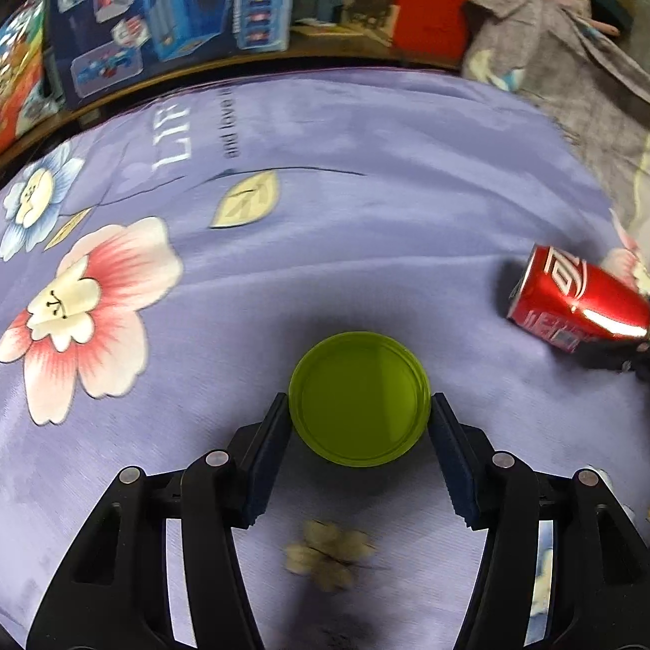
Question: Planning a pinch grasp on the lime-green lid: how wide is it?
Answer: 5.6 cm.

Question: Need depth of the grey cloth near (418, 188) from the camera.
Answer: 22.3 cm.

Question: What is the distance between the camera and the red cola can?
Answer: 15.0 cm.

